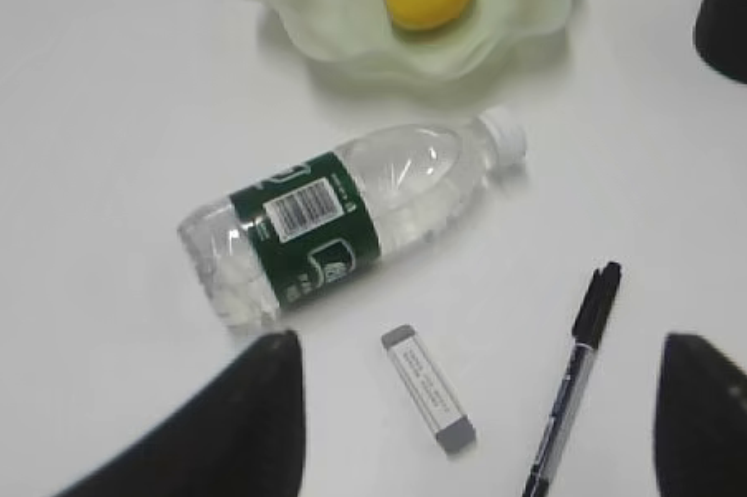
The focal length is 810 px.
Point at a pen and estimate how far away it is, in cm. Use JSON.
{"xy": [594, 314], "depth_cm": 38.7}
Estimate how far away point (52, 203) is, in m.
0.443
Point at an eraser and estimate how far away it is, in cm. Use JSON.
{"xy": [432, 393], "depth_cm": 36.3}
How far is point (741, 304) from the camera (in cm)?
39.9
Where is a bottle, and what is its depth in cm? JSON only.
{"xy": [285, 236], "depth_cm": 36.4}
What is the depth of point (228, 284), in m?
0.364
